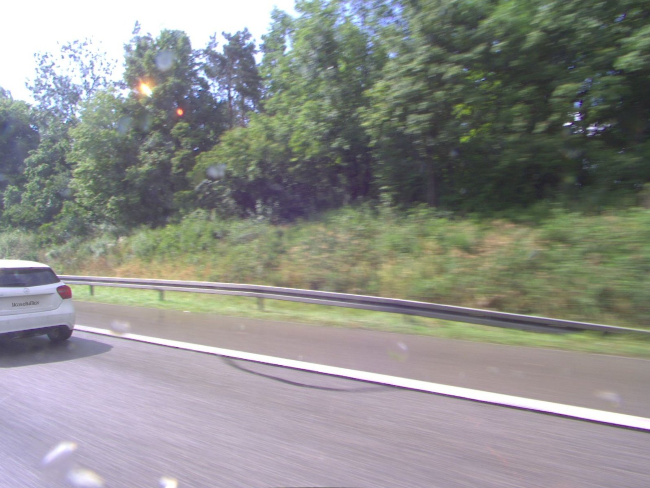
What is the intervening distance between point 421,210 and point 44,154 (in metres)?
31.3

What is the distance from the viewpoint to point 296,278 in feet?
43.7

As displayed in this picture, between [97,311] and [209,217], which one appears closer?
[97,311]

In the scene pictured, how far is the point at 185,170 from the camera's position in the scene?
23456mm

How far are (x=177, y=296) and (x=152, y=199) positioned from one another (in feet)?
40.9

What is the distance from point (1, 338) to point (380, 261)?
960 centimetres

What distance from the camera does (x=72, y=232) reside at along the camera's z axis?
25104 mm

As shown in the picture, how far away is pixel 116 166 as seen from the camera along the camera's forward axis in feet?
77.5

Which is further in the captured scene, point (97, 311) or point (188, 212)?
point (188, 212)

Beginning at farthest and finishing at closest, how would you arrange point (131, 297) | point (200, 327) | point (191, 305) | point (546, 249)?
point (131, 297) > point (191, 305) > point (546, 249) > point (200, 327)

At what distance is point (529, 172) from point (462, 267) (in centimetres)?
649

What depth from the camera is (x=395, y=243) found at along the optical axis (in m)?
12.8

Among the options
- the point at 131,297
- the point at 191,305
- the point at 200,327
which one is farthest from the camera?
the point at 131,297

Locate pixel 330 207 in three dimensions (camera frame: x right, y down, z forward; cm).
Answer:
(24, -164, 1891)

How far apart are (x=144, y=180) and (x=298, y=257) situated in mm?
13677

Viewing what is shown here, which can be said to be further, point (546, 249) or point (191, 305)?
point (191, 305)

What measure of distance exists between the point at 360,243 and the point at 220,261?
6.03 meters

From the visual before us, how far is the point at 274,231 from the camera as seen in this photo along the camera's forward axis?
1706cm

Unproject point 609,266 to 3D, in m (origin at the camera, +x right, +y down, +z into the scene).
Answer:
(6.40, 0.48, 9.15)

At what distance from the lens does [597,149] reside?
15.0 m

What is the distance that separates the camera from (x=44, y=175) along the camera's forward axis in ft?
99.7

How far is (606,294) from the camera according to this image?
9.02m

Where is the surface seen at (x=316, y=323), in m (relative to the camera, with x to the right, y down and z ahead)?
(-0.19, 1.69, 8.83)
